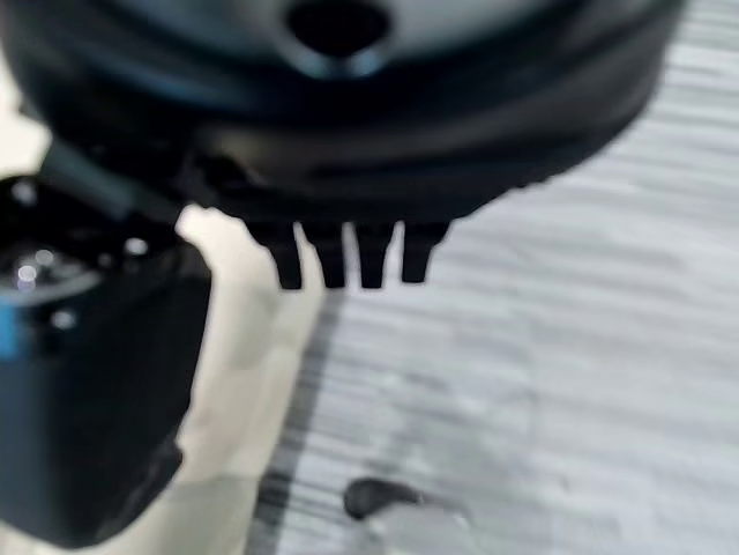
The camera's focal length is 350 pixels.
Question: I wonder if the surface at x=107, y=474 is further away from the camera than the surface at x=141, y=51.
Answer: yes

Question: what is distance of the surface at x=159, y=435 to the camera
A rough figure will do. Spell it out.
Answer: seven centimetres

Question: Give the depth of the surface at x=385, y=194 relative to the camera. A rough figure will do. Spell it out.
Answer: seven centimetres

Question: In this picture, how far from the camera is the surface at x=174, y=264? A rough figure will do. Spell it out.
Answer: six centimetres

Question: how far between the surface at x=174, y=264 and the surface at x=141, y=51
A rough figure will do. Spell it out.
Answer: three centimetres

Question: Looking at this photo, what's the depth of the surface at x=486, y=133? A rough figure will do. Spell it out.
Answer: six centimetres

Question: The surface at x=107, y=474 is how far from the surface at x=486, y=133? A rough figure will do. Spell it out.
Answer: nine centimetres

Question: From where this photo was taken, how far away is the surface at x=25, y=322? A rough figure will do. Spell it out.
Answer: five centimetres

